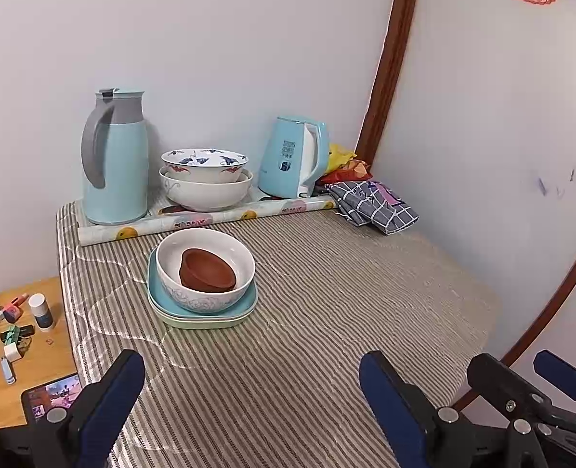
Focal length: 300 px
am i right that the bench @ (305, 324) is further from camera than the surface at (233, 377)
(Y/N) Y
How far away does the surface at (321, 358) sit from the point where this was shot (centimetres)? 35.1 centimetres
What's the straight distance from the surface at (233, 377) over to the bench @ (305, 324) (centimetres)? 13.9 centimetres
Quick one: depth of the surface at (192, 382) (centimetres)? 27.5 centimetres
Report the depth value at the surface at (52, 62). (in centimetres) 34.0 centimetres
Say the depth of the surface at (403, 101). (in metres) 0.934 metres
